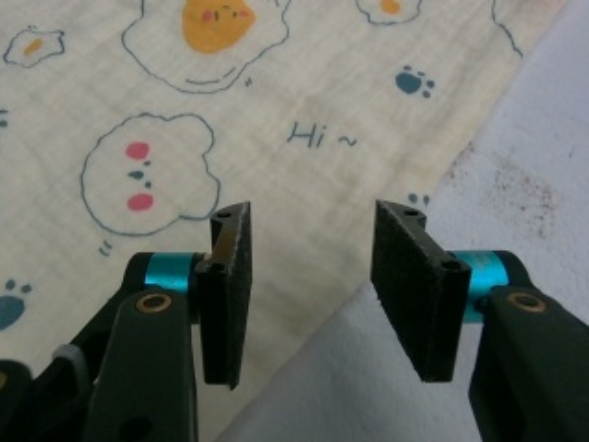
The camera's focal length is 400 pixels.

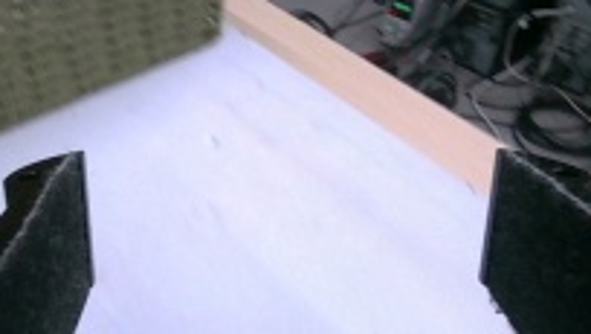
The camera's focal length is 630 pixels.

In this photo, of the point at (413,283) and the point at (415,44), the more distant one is the point at (415,44).
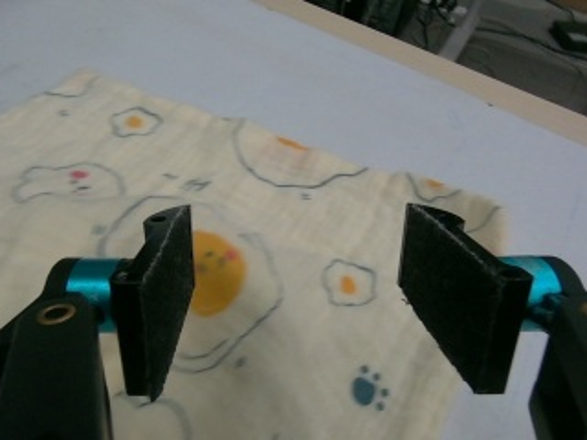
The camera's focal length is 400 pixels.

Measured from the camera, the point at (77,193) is 20 cm away.
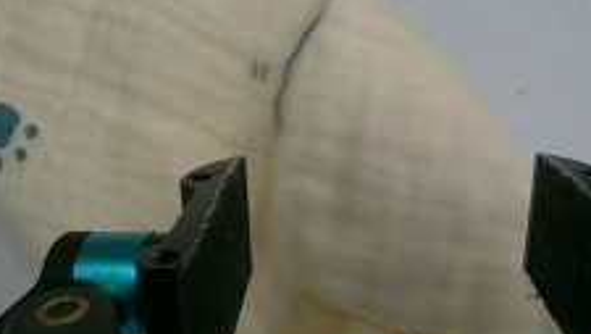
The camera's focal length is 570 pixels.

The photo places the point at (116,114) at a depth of 16 cm.
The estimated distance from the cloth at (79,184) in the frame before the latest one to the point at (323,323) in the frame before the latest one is 15 cm.
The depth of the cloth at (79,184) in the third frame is 21 cm.
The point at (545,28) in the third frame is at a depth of 185 cm.
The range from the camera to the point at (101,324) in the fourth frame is 6 cm.
